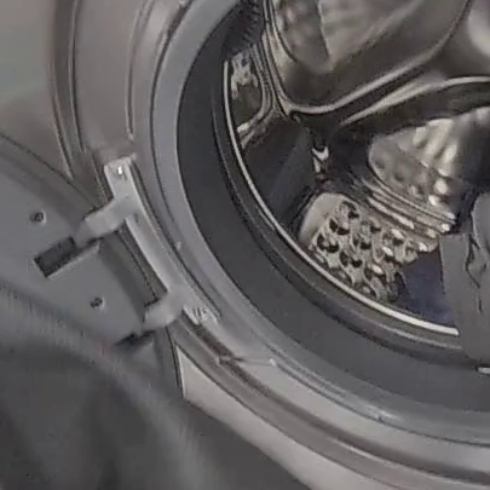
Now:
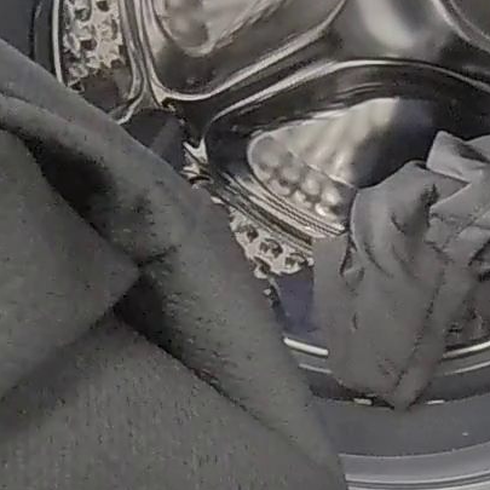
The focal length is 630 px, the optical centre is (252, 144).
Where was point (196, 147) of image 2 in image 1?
[321, 151]
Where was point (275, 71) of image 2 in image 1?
[390, 87]
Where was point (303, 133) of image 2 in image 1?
[415, 136]
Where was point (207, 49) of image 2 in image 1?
[329, 67]
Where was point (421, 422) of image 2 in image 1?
out of view
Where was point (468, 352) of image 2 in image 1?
out of view
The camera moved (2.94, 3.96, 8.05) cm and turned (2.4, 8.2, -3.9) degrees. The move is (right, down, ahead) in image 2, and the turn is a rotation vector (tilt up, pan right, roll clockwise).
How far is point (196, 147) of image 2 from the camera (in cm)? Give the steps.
In image 1: (321, 151)
Lens distortion: small
Without the rotation = (321, 151) rotated by (-2.4, -8.2, 3.9) degrees = (229, 179)
Shift in x = 229 - 196 = 33 px
Pixels from centre = 229 - 252 = -23 px
Depth = (focal length * move right - pixels from centre * move ahead) / shift = (630 * 2.94 - (-23) * 8.05) / 33 = (1852.2 - (-185.15)) / 33 = 2037.35 / 33 = 61.7 cm
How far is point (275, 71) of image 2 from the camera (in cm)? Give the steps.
In image 1: (390, 87)
Lens distortion: small
Without the rotation = (390, 87) rotated by (-2.4, -8.2, 3.9) degrees = (300, 121)
Shift in y = 121 - 71 = 50 px
Pixels from centre = 121 - 144 = -23 px
Depth = (focal length * move down - pixels from centre * move ahead) / shift = (630 * 3.96 - (-23) * 8.05) / 50 = (2494.8 - (-185.15)) / 50 = 2679.95 / 50 = 53.6 cm
